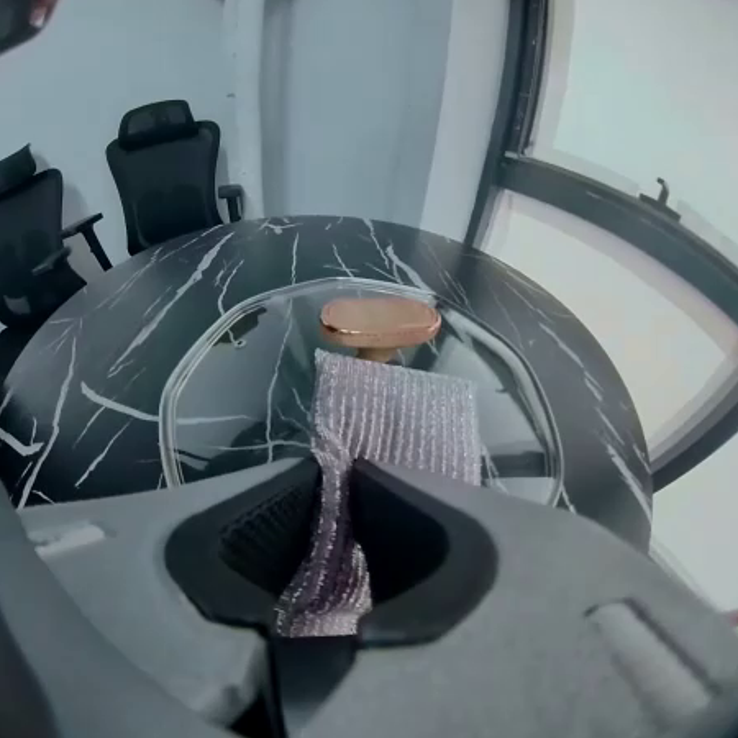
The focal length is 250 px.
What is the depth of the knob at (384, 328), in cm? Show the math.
Actual span ~ 6.8 cm
Edge pixels: (322, 328), (438, 328)
Span in the image = 438 - 322 = 116 px
Distance from the camera = focal length * actual span / span in the image = 250 * 6.8 / 116 = 14.7 cm
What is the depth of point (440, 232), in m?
0.607
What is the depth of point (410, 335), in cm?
13.6
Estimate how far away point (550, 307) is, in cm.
31.1
